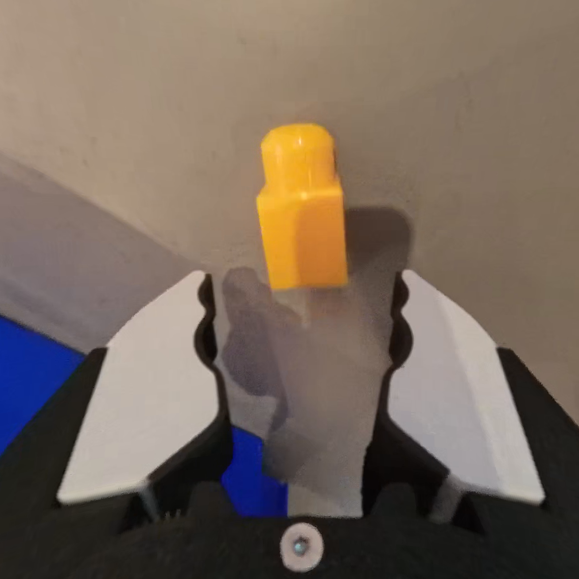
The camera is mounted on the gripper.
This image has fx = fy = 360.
Operator: Give the depth of point (49, 241) relative to the camera.
Robot: 181 mm.
Operator: What depth would a depth sensor at the camera report for point (362, 134)?
Robot: 145 mm.
Operator: Are the camera and point (531, 414) separated by more than 40 mm?
Robot: Yes.
Operator: Estimate the distance between the camera and point (412, 130).
Robot: 143 mm.
Operator: How much more depth does point (77, 302) have than point (161, 77)?
Robot: 56 mm.
Operator: Point (83, 442) — depth?
Robot: 68 mm.
Operator: What distance is there between point (83, 442) and point (362, 134)?
Robot: 138 mm.
Operator: Give the 3D distance separating point (49, 241) and point (531, 414).
Robot: 205 mm.
